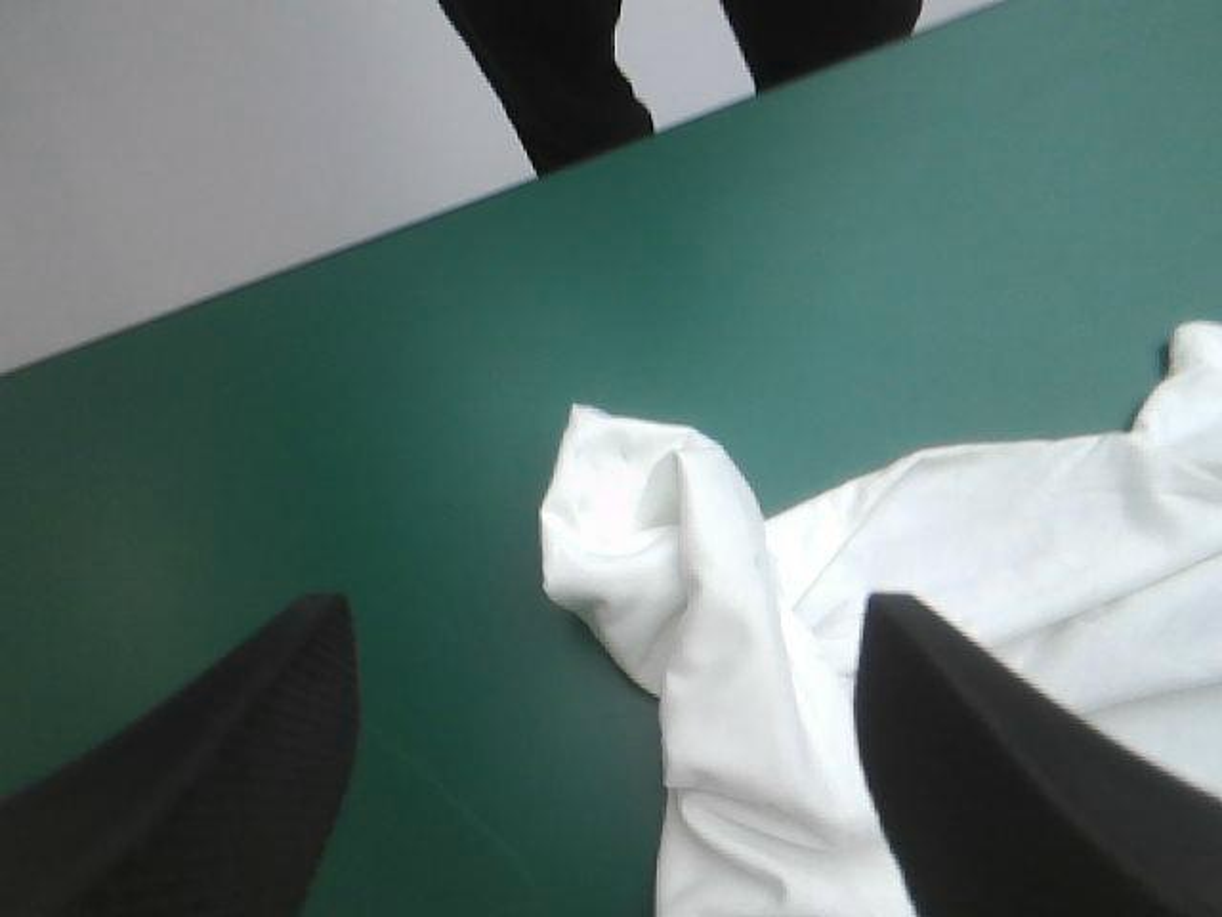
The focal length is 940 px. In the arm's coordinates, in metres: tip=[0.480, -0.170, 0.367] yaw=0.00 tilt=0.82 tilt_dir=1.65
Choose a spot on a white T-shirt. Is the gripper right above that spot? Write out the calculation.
White T-shirt: pixel (1072, 553)
Spot straight below the gripper: (676, 803)
Error right in the picture ≈ 0.166 m
Error up in the picture ≈ 0.088 m
Picture right, in the arm's axes = (cos(yaw), sin(yaw)) = (cos(0.00), sin(0.00)) = (1.000, 0.000)
Picture up, in the arm's axes = (-sin(yaw), cos(yaw)) = (0.000, 1.000)
Move = error right × picture right + error up × picture up = 0.166 × (1.000, 0.000) + 0.088 × (0.000, 1.000) = (0.166, 0.088) m
Target = tip + move = (0.480, -0.170) + (0.166, 0.088) = (0.646, -0.082) m
Length of the move = √(0.166² + 0.088²) = 0.188 m
Lined up (within 0.02 m)? 0.188 ≥ 0.02, so no
